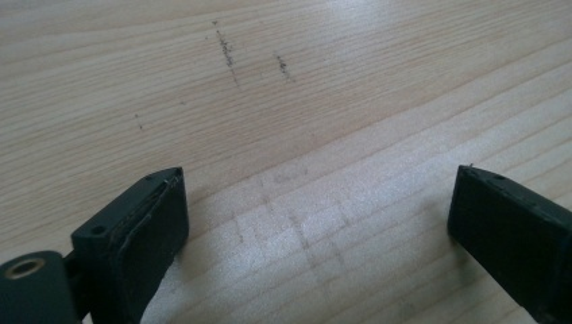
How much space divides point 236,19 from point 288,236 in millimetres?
105

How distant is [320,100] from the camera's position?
0.12 m

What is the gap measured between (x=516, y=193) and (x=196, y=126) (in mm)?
104

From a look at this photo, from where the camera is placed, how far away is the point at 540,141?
11.0 centimetres

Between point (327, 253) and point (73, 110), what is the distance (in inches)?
4.60

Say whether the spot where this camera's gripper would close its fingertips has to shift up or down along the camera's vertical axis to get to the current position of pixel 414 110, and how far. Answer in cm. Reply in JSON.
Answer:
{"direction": "up", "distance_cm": 2.8}

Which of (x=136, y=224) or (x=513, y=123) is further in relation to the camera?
(x=513, y=123)

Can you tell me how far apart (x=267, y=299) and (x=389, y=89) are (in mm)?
92

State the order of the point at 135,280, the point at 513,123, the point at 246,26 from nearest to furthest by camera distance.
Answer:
the point at 135,280 < the point at 513,123 < the point at 246,26

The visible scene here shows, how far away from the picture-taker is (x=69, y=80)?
12.7 centimetres

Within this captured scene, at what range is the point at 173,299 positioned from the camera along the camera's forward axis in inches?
3.61

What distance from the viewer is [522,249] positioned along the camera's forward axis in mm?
65

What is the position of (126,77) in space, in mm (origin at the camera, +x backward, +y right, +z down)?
(-127, -70, -37)

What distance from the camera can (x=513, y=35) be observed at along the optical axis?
131mm

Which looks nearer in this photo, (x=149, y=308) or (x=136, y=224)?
(x=136, y=224)

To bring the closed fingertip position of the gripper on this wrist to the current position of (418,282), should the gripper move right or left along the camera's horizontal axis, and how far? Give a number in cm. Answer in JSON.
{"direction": "right", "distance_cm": 3.2}

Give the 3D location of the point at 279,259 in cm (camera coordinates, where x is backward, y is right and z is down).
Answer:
(-9.6, -0.2, 3.2)

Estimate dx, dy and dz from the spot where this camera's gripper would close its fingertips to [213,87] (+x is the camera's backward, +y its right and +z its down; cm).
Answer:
(-1.0, -4.0, -3.9)

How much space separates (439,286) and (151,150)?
11.1cm

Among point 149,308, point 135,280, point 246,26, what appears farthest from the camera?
point 246,26

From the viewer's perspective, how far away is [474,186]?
0.251 ft

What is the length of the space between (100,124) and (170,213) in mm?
67

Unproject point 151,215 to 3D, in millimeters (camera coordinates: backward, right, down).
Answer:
(-68, -31, 12)

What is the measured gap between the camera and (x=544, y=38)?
13.0 cm

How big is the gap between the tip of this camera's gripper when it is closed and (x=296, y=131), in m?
0.02

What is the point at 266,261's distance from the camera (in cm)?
9.6

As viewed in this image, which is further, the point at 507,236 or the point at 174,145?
the point at 174,145
